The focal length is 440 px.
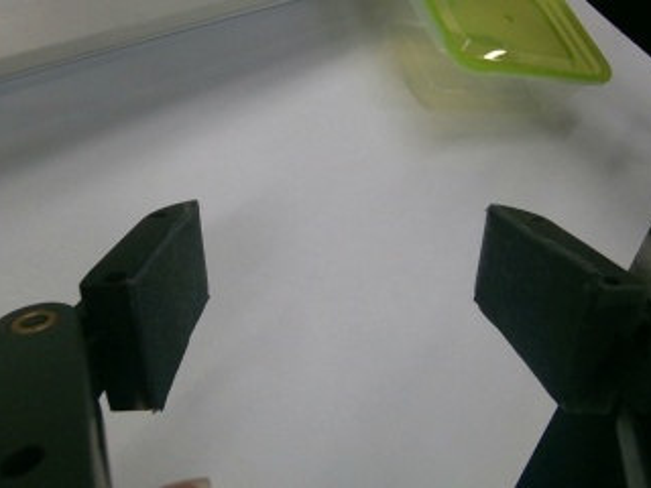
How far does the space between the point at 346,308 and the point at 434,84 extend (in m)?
0.194

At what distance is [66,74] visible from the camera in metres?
0.205

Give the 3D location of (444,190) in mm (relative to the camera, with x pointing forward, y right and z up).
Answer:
(270, 72, 33)

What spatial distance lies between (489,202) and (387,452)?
168 millimetres

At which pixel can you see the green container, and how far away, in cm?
[515, 33], 29.1 cm

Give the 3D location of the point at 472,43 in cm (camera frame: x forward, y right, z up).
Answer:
(26.1, 8.7, 11.8)

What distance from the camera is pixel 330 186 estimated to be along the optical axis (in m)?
0.237

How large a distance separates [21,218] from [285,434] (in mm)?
133

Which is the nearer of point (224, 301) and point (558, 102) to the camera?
point (224, 301)

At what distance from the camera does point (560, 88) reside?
1.254 ft

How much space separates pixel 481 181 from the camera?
28.6cm

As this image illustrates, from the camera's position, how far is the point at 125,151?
0.200 metres

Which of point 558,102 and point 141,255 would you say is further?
point 558,102

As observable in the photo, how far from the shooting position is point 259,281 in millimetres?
196

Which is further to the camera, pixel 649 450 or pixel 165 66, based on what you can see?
pixel 165 66

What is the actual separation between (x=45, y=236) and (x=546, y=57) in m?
0.304

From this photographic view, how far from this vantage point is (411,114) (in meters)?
0.291

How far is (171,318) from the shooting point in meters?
0.086
